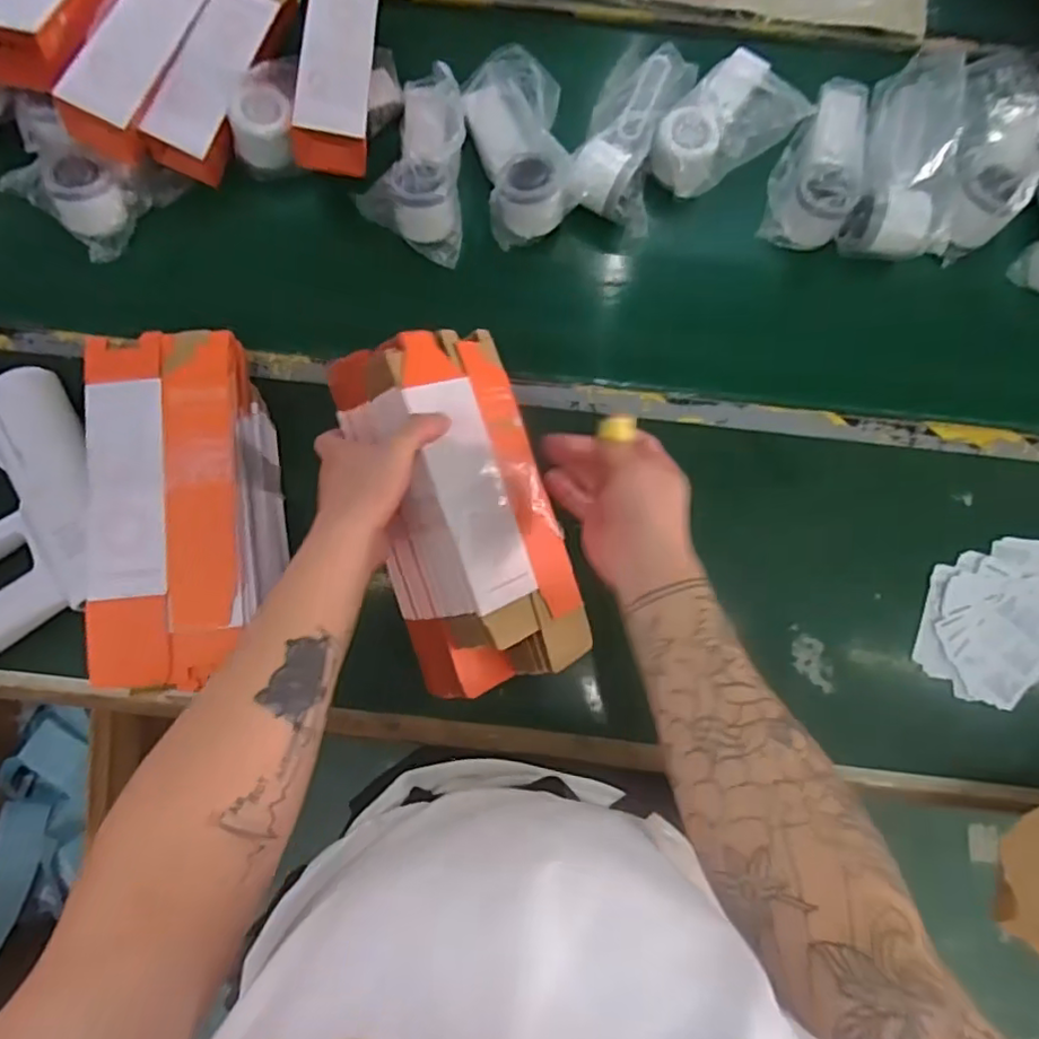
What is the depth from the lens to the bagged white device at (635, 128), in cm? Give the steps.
Edge pixels: (669, 42), (610, 221)
True size parallel to the image plane: about 18.4 cm
Apparent size = sqrt((669 - 610)^2 + (221 - 42)^2) = 188 px
Focal length: about 690 px
Distance = focal length * true size / apparent size = 690 * 18.4 / 188 = 67.5 cm
